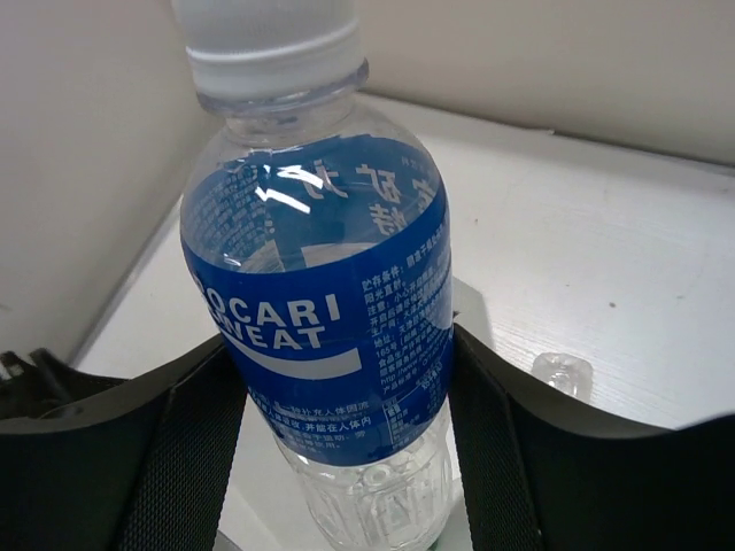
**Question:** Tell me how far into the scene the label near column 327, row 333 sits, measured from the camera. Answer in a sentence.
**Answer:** The label near column 327, row 333 appears at a camera distance of 92 mm.

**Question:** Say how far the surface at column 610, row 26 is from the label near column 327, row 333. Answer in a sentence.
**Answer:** Taking depth into account, the surface at column 610, row 26 and the label near column 327, row 333 are 556 mm apart.

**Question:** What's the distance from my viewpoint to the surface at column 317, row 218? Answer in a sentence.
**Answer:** From where the picture was taken, the surface at column 317, row 218 is about 87 mm away.

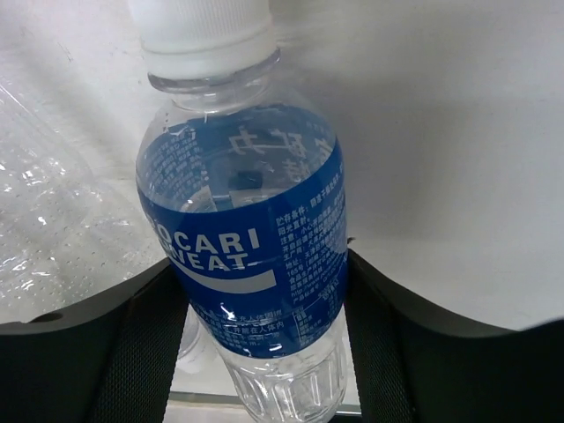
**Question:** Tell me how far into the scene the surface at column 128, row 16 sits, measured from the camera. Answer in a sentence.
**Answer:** The surface at column 128, row 16 appears at a camera distance of 106 mm.

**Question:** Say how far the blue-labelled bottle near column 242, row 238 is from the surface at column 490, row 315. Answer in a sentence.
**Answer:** Taking depth into account, the blue-labelled bottle near column 242, row 238 and the surface at column 490, row 315 are 179 mm apart.

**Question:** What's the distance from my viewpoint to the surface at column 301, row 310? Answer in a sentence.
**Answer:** From where the picture was taken, the surface at column 301, row 310 is about 110 mm away.

